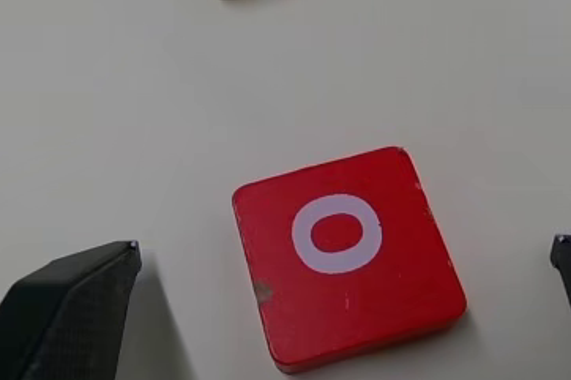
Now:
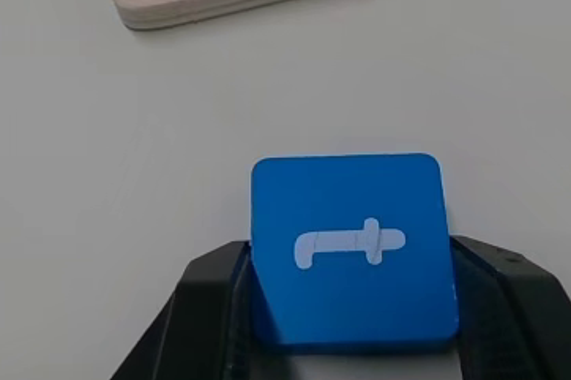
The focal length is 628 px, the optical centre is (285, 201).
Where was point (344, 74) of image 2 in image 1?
[423, 21]
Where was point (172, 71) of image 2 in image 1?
[262, 30]
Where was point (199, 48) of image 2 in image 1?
[285, 7]
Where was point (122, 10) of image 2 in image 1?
out of view
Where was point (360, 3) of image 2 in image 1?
out of view
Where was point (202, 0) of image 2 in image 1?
out of view
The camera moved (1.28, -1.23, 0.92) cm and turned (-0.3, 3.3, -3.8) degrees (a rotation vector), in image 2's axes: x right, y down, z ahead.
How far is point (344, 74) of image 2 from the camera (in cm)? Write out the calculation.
Same point in image 1: (423, 21)
Lens distortion: small
With the camera's turn undone = (423, 21) rotated by (0.3, -3.3, 3.8) degrees = (397, 28)
Parallax in x = 397 - 344 = 53 px
Pixels from centre = 397 - 285 = 112 px
Depth = (focal length * move right - pixels from centre * move ahead) / parallax = (628 * 1.28 - 112 * 0.92) / 53 = (803.84 - 103.04) / 53 = 700.8 / 53 = 13.2 cm
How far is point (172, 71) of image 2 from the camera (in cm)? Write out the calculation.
Same point in image 1: (262, 30)
Lens distortion: small
With the camera's turn undone = (262, 30) rotated by (0.3, -3.3, 3.8) degrees = (237, 24)
Parallax in x = 237 - 172 = 65 px
Pixels from centre = 237 - 285 = -48 px
Depth = (focal length * move right - pixels from centre * move ahead) / parallax = (628 * 1.28 - (-48) * 0.92) / 65 = (803.84 - (-44.16)) / 65 = 848 / 65 = 13.0 cm
